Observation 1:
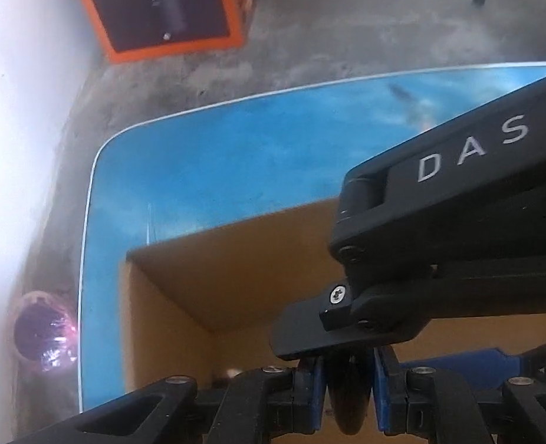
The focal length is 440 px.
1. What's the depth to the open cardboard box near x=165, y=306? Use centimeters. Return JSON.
{"estimate_cm": 22.1}
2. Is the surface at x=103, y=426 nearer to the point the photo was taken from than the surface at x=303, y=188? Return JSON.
{"estimate": true}
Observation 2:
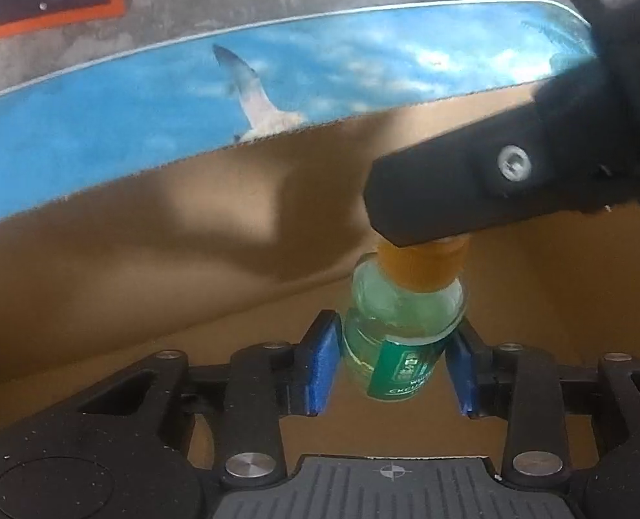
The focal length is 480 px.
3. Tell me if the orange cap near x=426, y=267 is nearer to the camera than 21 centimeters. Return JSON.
{"estimate": true}
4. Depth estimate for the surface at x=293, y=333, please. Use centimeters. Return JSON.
{"estimate_cm": 23.4}
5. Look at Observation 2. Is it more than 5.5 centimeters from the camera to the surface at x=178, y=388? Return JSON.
{"estimate": true}
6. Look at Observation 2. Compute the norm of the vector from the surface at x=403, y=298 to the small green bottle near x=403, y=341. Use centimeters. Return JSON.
{"estimate_cm": 1.2}
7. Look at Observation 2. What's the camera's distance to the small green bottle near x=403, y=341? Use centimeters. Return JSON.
{"estimate_cm": 11.5}
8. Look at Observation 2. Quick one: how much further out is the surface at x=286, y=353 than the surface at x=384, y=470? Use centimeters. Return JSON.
{"estimate_cm": 4.6}
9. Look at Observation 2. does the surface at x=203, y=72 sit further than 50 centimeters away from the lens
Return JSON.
{"estimate": false}
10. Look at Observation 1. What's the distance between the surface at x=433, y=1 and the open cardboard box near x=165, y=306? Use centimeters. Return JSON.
{"estimate_cm": 137.9}
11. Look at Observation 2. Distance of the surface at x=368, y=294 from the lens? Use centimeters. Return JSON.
{"estimate_cm": 11.6}
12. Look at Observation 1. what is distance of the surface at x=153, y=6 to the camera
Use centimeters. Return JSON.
{"estimate_cm": 112.8}
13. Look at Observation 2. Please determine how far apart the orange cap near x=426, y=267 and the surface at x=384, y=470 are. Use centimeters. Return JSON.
{"estimate_cm": 5.1}
